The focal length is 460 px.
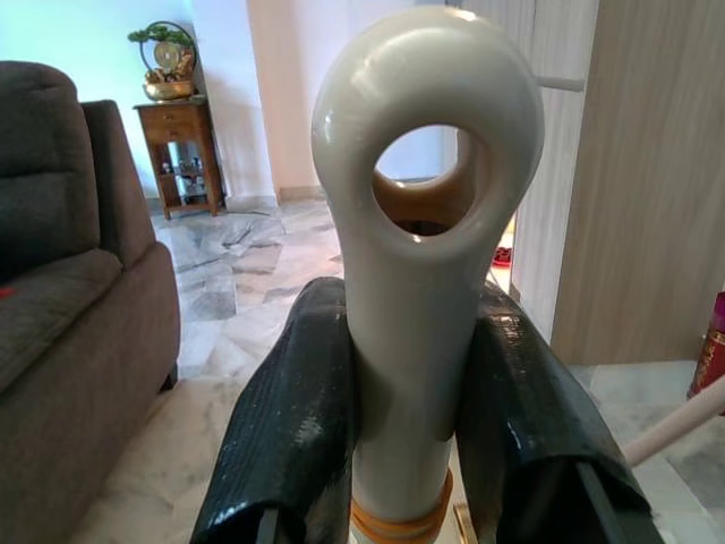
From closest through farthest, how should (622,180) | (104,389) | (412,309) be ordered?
(412,309) → (104,389) → (622,180)

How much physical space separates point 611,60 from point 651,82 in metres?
0.108

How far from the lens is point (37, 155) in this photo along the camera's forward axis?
2.811 feet

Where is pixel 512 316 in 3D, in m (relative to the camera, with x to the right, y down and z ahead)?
(0.024, 0.007, 0.075)

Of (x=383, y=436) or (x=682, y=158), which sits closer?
(x=383, y=436)

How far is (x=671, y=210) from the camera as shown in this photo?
1099 millimetres

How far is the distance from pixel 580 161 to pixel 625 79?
0.610 ft

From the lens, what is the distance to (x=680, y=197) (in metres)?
1.088

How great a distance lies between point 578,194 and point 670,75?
30.1cm

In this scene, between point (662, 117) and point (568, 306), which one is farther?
point (568, 306)

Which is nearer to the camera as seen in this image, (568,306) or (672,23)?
(672,23)

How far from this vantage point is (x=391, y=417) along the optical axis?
76 millimetres

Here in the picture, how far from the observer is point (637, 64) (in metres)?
0.967

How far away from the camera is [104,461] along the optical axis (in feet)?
3.014

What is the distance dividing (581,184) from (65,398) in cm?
116.9

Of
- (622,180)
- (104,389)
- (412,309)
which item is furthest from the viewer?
(622,180)

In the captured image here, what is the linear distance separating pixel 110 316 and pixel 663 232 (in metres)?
1.279

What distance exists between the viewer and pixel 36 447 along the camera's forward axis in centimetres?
81.4

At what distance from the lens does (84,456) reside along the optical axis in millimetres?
864

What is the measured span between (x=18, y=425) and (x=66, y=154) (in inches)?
19.65

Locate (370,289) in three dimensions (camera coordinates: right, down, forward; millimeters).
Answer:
(0, 3, 64)

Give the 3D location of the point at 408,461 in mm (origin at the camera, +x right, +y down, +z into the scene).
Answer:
(7, 35, 83)

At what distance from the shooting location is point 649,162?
3.451 ft
